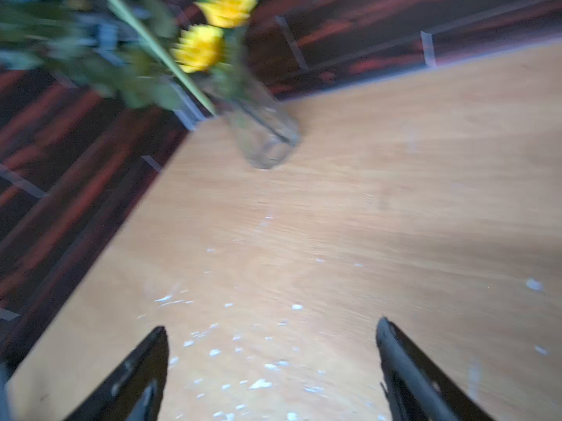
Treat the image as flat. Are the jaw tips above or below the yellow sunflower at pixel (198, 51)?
below
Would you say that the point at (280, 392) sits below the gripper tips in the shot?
yes
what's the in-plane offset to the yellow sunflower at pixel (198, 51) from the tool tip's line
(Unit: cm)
9.8 centimeters to the left, 8.4 centimeters up
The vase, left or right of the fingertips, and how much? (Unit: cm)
0.9 centimeters to the left
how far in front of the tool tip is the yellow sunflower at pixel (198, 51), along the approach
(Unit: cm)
33.8 centimeters
